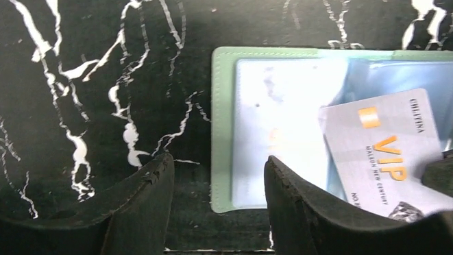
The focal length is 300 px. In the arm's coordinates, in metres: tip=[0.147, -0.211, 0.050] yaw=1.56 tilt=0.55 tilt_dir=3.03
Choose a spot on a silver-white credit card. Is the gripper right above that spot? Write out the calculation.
Silver-white credit card: pixel (380, 131)
Going straight down, the gripper lands at: (214, 136)
Offset right in the image: about 0.089 m
Offset up in the image: about 0.011 m
Image right, in the arm's axes = (cos(yaw), sin(yaw)) = (cos(1.56), sin(1.56)) = (0.011, 1.000)
Image up, in the arm's axes = (-sin(yaw), cos(yaw)) = (-1.000, 0.011)
Move = offset right * image right + offset up * image up = 0.089 * (0.011, 1.000) + 0.011 * (-1.000, 0.011) = (-0.010, 0.089) m
Goal = tip + move = (0.147, -0.211) + (-0.010, 0.089) = (0.137, -0.122) m
Distance to move = sqrt((-0.010)^2 + 0.089^2) = 0.090 m
Lined up (within 0.02 m)? 0.090 >= 0.02, so no
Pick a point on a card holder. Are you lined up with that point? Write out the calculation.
Card holder: pixel (384, 72)
Going straight down, the gripper lands at: (214, 136)
Offset right in the image: about 0.095 m
Offset up in the image: about 0.041 m
Image right, in the arm's axes = (cos(yaw), sin(yaw)) = (cos(1.56), sin(1.56)) = (0.011, 1.000)
Image up, in the arm's axes = (-sin(yaw), cos(yaw)) = (-1.000, 0.011)
Move = offset right * image right + offset up * image up = 0.095 * (0.011, 1.000) + 0.041 * (-1.000, 0.011) = (-0.040, 0.095) m
Goal = tip + move = (0.147, -0.211) + (-0.040, 0.095) = (0.107, -0.116) m
Distance to move = sqrt((-0.040)^2 + 0.095^2) = 0.103 m
Lined up (within 0.02 m)? 0.103 >= 0.02, so no
